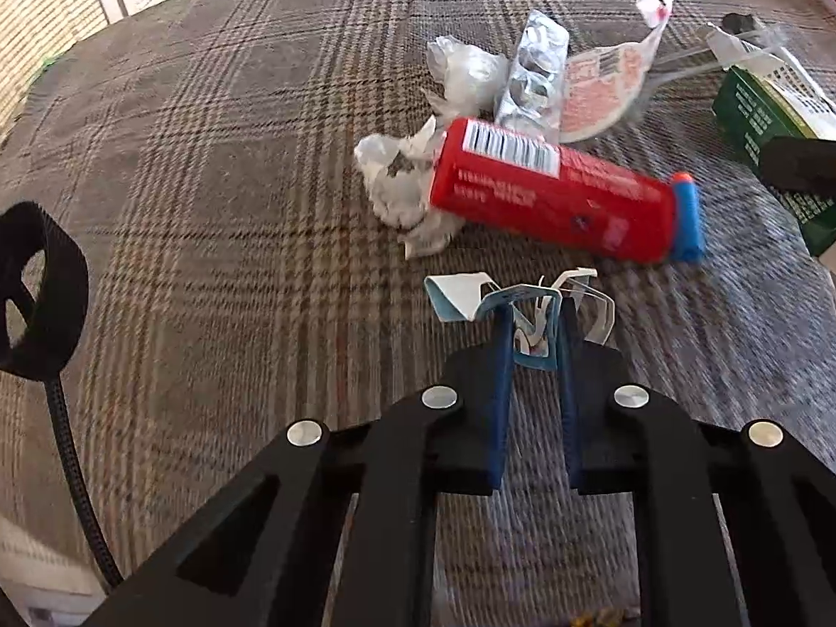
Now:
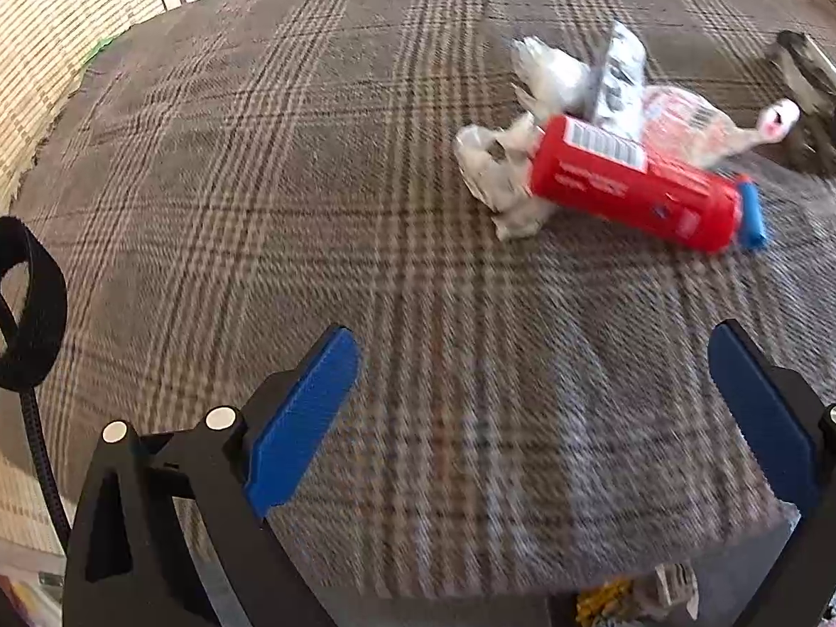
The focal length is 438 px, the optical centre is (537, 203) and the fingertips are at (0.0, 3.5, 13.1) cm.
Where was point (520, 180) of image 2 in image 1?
[424, 192]
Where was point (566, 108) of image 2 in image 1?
[478, 108]
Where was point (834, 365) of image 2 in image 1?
[794, 381]
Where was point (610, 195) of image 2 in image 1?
[517, 205]
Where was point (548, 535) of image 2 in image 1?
[471, 583]
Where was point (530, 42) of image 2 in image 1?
[442, 41]
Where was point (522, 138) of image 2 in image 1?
[424, 145]
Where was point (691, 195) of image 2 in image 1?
[615, 200]
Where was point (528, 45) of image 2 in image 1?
[440, 43]
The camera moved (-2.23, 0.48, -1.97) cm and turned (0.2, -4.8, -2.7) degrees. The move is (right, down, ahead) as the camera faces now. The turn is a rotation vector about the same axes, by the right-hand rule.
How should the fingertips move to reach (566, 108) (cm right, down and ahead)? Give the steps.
In image 1: (478, 108)
Lens distortion: small
With the camera's turn undone = (478, 108) rotated by (-0.2, 4.8, 2.7) degrees = (519, 108)
Shift in x = 519 - 566 = -47 px
Pixels from centre = 519 - 537 = -18 px
Depth = (focal length × move right - pixels from centre × move ahead) / shift = (438 × (-2.23) - (-18) × (-1.97)) / (-47) = (-976.74 - 35.46) / (-47) = -1012.2 / (-47) = 21.5 cm
Right of the camera = (x - centre x) × depth / focal length = (566 - 537) × 21.5 / 438 = 1.4 cm
Down from the camera = (y - centre y) × depth / focal length = (108 - 203) × 21.5 / 438 = -4.7 cm
Offset = (right, down, depth) - fingertips = (1.4, -4.7, 21.5) - (0.0, 3.5, 13.1) = (1.4, -8.2, 8.4) cm
Between the fingers? no
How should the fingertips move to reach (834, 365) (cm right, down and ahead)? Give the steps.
In image 1: (794, 381)
Lens distortion: significant, but it mostly cancels in the depth
With the camera's turn undone = (794, 381) rotated by (-0.2, 4.8, 2.7) degrees = (837, 406)
Shift in y = 406 - 365 = 41 px
Pixels from centre = 406 - 203 = 203 px
Depth = (focal length × move down - pixels from centre × move ahead) / shift = (438 × 0.48 - 203 × (-1.97)) / 41 = (210.24 - (-399.91)) / 41 = 610.15 / 41 = 14.9 cm
Right of the camera ≈ 13.0 cm
Down from the camera ≈ 7.1 cm
Offset = (right, down, depth) - fingertips = (13.0, 7.1, 14.9) - (0.0, 3.5, 13.1) = (13.0, 3.6, 1.8) cm
Between the fingers? no
